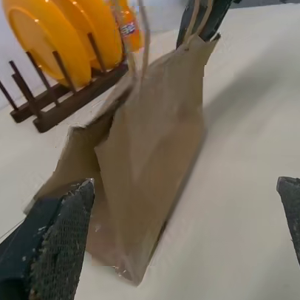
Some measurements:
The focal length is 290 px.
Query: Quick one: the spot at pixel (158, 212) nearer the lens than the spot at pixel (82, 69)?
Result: yes
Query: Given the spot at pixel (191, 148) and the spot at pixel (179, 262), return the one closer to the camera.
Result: spot at pixel (179, 262)
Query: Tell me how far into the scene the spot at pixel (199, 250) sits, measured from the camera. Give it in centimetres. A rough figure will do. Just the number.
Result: 21
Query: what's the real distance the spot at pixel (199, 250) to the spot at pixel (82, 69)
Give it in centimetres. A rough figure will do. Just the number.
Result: 36
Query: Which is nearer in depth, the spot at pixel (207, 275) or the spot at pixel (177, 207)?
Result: spot at pixel (207, 275)
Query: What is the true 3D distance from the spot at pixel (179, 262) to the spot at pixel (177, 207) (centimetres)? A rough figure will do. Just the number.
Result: 5
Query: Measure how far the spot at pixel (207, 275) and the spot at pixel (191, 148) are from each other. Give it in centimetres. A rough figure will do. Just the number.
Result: 12
